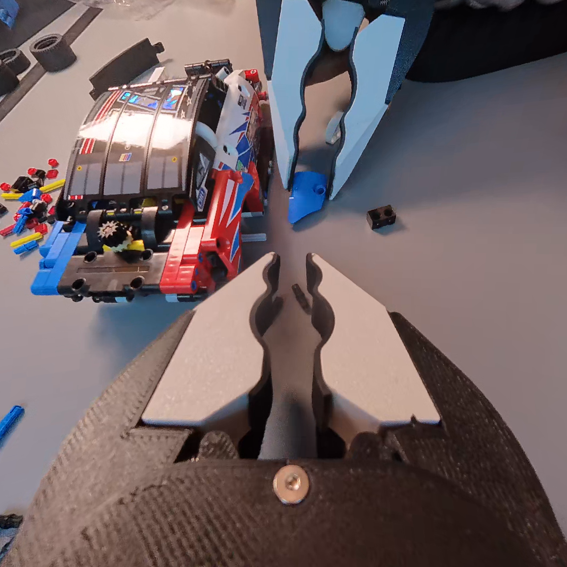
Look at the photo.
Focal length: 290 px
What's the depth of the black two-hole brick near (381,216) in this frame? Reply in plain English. Relative to the camera, the black two-hole brick near (381,216) sits at a depth of 7.3 in.
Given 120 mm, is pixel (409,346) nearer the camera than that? yes
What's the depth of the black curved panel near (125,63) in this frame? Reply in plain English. The black curved panel near (125,63) appears at a camera distance of 12.8 in.
